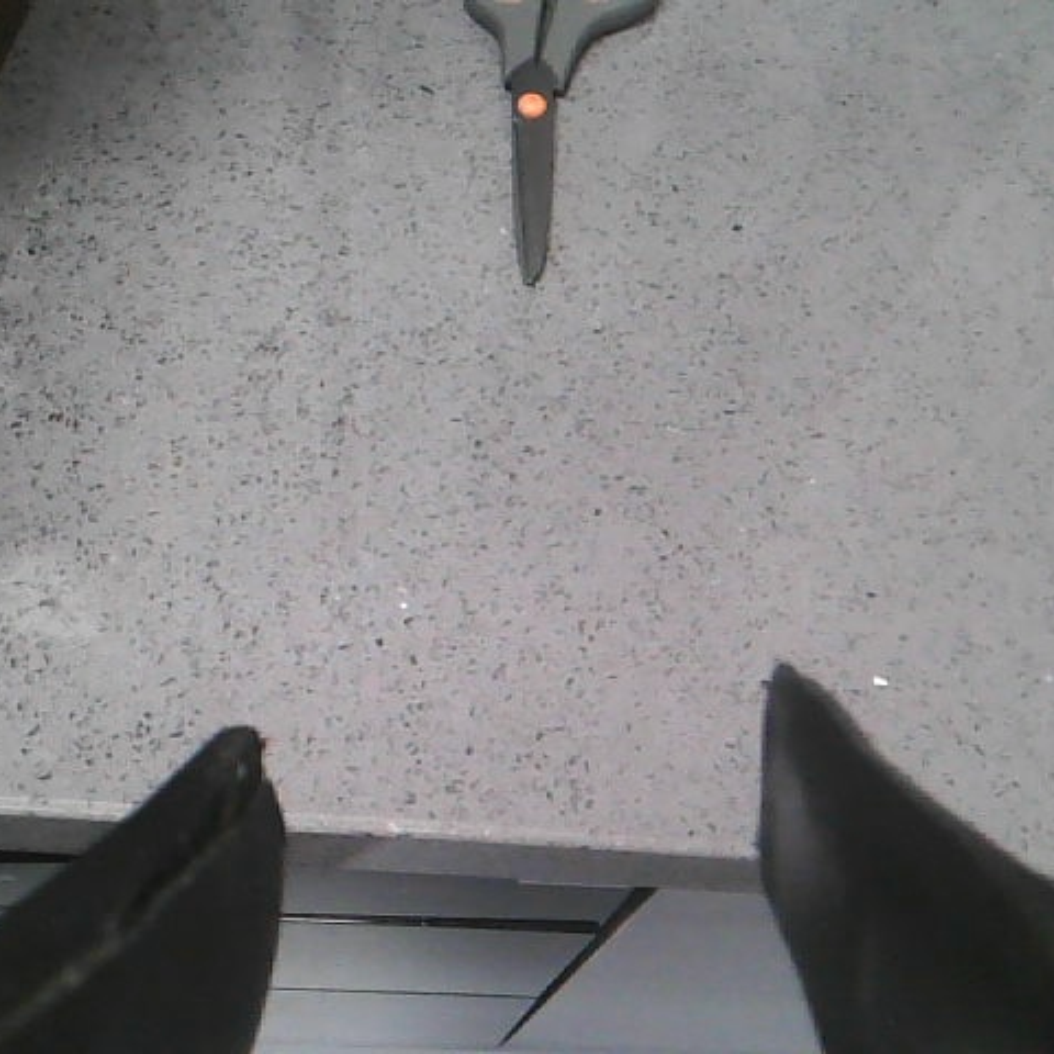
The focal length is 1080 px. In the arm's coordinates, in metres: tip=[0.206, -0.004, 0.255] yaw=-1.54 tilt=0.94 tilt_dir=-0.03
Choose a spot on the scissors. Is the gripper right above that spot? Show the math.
Scissors: pixel (543, 64)
Where the gripper would land: (479, 1015)
Offset right in the image ~ 0.022 m
Offset up in the image ~ 0.319 m
Image right, in the arm's axes = (cos(yaw), sin(yaw)) = (cos(-1.54), sin(-1.54)) = (0.031, -1.000)
Image up, in the arm's axes = (-sin(yaw), cos(yaw)) = (1.000, 0.031)
Move = offset right * image right + offset up * image up = 0.022 * (0.031, -1.000) + 0.319 * (1.000, 0.031) = (0.320, -0.012) m
New position = tip + move = (0.206, -0.004) + (0.320, -0.012) = (0.526, -0.016) m
Distance to move = sqrt(0.320**2 + (-0.012)**2) = 0.320 m
Lined up (within 0.02 m)? 0.320 >= 0.02, so no
